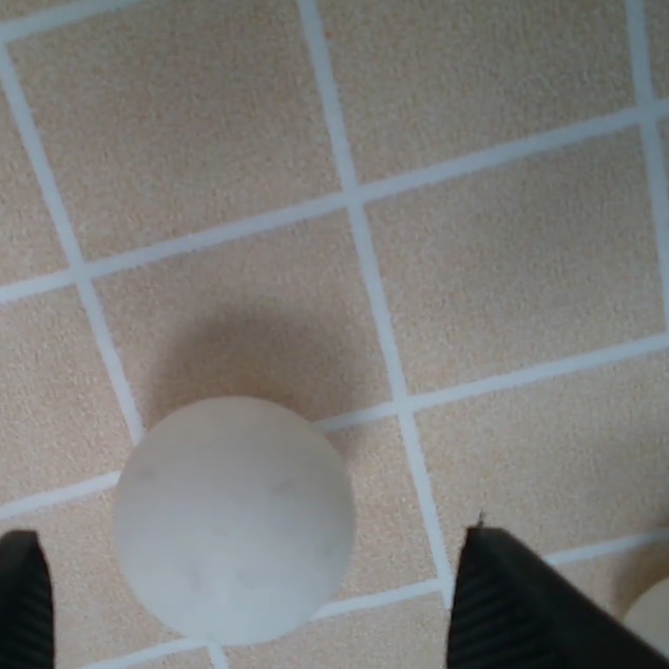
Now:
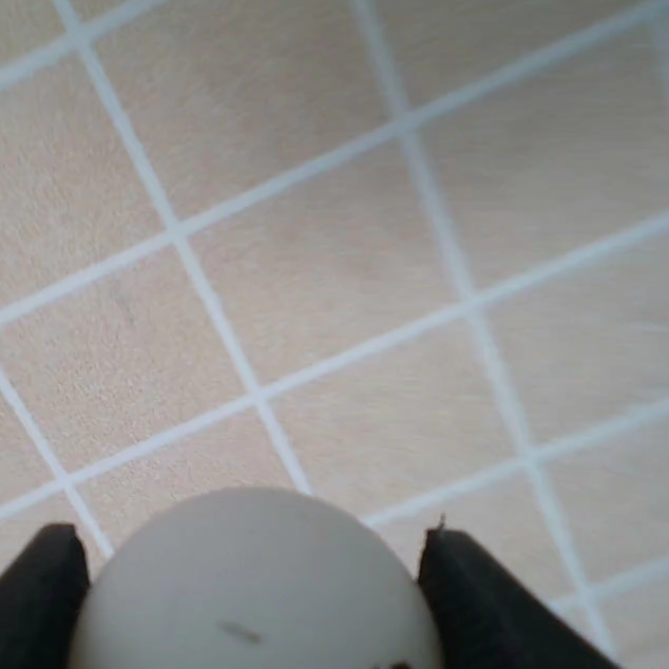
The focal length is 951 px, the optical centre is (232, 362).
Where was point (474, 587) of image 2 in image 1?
on the gripper
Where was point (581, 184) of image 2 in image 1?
out of view
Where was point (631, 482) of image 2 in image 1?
out of view
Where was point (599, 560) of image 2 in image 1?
out of view
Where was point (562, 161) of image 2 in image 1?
out of view
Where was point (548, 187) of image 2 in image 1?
out of view
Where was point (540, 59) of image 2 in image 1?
out of view
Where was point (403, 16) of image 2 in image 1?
out of view
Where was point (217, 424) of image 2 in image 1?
out of view
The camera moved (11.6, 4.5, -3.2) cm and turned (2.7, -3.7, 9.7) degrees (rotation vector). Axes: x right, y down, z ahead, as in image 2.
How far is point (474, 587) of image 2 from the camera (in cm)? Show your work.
In image 1: it moves with the camera, so can't triangulate
Depth by eye ~ 9.8 cm
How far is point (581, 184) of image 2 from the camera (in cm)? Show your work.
In image 1: out of view, so can't triangulate
Depth by eye ~ 19.5 cm
